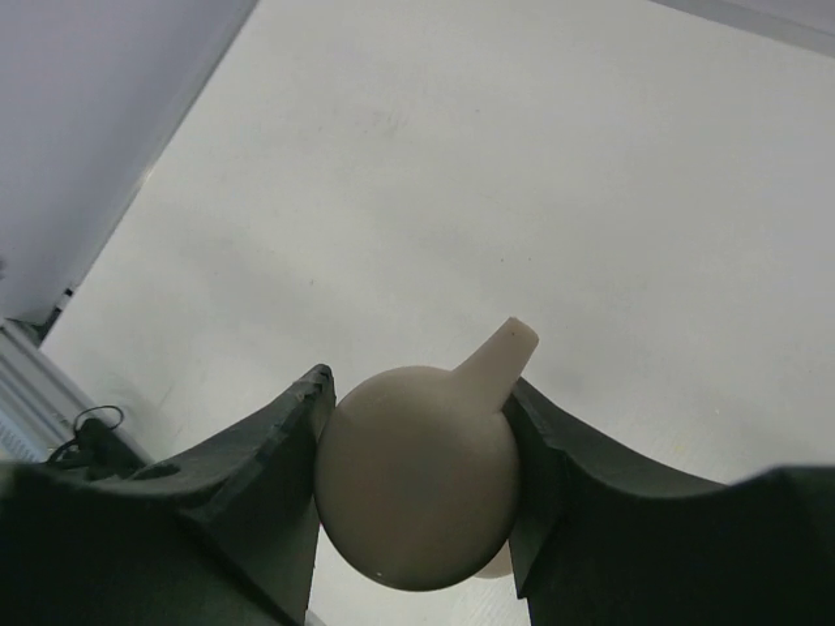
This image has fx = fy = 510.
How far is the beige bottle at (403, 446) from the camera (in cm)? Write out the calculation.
True span ≈ 4.2 cm
Opposite edges: (320, 435), (518, 462)
Span in the image = √((518 − 320)² + (462 − 435)²) = 200 px
Distance from the camera = focal length × true span ÷ span in the image = 510 × 4.2 ÷ 200 = 10.7 cm
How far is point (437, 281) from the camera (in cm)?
52.2
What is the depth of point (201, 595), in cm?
6.2
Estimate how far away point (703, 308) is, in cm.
44.7
